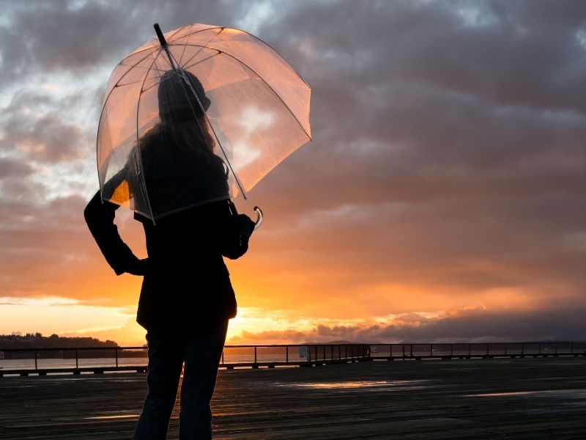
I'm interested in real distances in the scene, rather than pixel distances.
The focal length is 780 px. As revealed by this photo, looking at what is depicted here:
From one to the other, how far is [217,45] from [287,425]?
172 inches

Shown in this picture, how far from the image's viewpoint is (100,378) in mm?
26266

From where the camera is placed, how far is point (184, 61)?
481cm

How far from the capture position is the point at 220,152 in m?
4.73

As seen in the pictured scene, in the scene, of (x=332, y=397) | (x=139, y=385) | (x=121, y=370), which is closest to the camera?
(x=332, y=397)

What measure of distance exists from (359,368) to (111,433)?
79.9ft

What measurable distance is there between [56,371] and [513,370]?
19.0 metres

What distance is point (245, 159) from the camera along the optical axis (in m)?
5.05

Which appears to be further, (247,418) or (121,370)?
(121,370)

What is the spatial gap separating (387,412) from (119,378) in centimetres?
1774

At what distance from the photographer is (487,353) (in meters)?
53.4

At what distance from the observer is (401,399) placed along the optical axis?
12.0 meters

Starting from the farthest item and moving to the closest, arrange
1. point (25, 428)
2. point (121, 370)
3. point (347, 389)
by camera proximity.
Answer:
point (121, 370) > point (347, 389) > point (25, 428)

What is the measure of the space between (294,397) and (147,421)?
900 cm

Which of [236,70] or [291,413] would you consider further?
[291,413]

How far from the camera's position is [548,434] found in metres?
6.93

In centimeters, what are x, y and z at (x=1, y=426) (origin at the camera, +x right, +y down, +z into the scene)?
(-338, 238, 898)

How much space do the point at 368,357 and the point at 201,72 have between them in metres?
42.9

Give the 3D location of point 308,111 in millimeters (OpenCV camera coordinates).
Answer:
(116, -842, 6012)

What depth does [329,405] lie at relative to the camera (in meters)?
10.7

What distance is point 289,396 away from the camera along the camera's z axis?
13.3 m

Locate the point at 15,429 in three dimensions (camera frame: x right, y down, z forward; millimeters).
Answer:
(-3050, 2294, 8523)

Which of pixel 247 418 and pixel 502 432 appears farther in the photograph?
pixel 247 418
